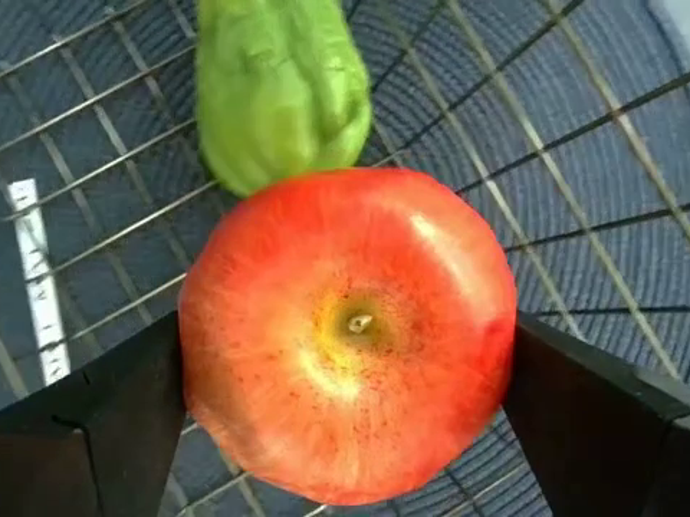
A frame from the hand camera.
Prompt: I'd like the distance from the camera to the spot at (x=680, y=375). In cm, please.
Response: approximately 21.9cm

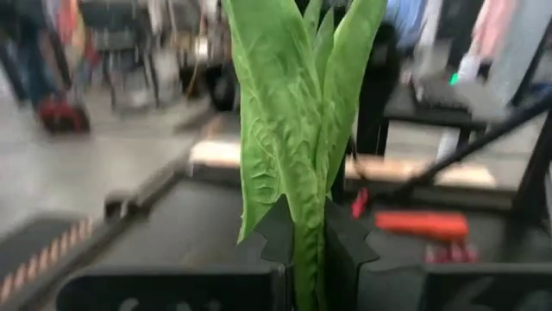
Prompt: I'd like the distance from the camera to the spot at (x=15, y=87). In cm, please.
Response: approximately 332.5cm

